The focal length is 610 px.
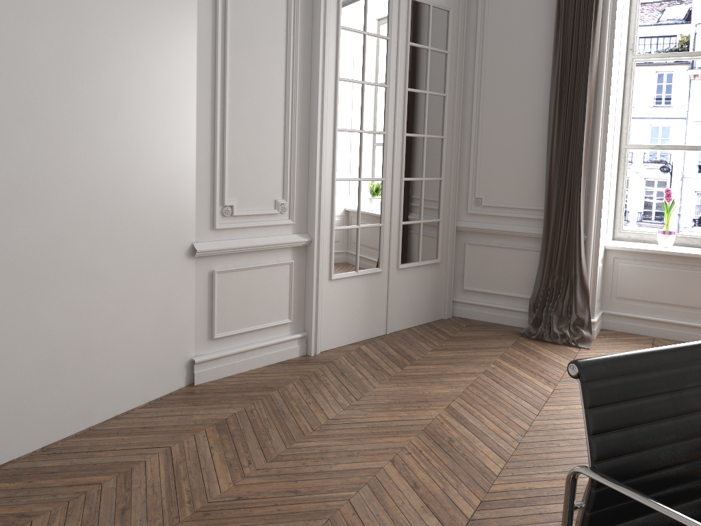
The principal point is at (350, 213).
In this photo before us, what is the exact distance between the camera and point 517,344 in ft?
14.6

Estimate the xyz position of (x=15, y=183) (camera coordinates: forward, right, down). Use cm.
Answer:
(249, -138, -12)

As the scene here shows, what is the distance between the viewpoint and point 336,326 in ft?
13.8

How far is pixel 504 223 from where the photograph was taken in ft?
16.2

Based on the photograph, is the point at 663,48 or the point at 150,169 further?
the point at 663,48

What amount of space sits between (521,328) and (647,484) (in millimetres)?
3684

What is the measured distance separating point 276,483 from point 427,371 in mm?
1565

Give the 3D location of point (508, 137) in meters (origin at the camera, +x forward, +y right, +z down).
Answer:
(4.87, 1.28, -0.62)

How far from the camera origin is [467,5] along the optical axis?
4.97 m

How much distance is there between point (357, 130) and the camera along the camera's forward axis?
13.6 feet

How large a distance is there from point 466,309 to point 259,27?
2880 mm

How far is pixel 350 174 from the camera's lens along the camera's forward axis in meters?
4.16

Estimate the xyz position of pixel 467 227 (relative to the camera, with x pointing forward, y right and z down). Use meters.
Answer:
(5.04, 0.97, 0.12)

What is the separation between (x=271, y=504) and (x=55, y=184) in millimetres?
1619

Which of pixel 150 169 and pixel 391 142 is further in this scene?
pixel 391 142

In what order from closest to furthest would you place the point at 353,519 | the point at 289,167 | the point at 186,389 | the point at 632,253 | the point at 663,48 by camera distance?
the point at 353,519 → the point at 186,389 → the point at 289,167 → the point at 632,253 → the point at 663,48

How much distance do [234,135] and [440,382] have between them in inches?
75.1

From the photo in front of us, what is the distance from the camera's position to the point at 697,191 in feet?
24.0

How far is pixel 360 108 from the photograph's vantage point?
417cm

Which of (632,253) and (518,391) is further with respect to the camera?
(632,253)

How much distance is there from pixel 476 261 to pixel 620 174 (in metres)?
1.42

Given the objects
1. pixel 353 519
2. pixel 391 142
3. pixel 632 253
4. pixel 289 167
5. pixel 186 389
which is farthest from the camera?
pixel 632 253

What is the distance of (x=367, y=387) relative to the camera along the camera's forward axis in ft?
11.5
